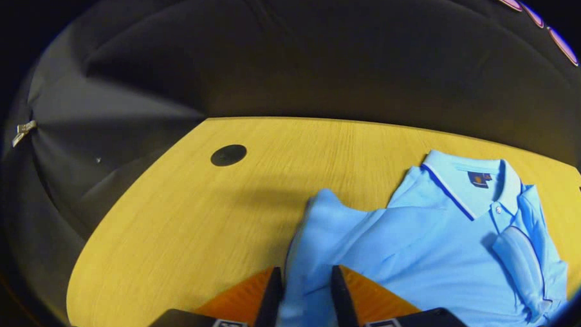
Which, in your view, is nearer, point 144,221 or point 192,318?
point 192,318

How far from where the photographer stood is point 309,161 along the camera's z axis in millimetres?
243

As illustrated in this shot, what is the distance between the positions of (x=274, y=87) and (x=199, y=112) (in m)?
0.160

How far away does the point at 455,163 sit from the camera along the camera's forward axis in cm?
20.8

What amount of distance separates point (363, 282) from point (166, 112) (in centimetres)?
40.6

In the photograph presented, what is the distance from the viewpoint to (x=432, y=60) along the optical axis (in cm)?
18.7

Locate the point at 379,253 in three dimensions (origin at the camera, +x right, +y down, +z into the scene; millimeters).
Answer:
(69, 80, 136)

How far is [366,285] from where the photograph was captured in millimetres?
96

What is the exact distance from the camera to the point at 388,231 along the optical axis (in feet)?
0.490

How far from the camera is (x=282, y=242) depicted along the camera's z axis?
162mm

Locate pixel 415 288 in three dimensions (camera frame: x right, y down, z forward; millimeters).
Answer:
(95, 107, 108)

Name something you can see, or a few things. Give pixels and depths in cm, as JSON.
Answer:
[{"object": "light blue polo shirt", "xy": [442, 240], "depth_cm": 13.7}, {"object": "wooden table", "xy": [184, 221], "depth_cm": 18.7}]

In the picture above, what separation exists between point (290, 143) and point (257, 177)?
78 mm

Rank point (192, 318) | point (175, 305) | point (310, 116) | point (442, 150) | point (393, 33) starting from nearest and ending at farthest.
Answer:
point (192, 318) < point (175, 305) < point (393, 33) < point (442, 150) < point (310, 116)

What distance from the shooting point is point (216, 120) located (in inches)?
14.45

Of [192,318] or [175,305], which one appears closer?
[192,318]

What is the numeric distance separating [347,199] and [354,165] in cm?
5.6

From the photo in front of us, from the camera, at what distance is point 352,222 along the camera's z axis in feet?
0.540
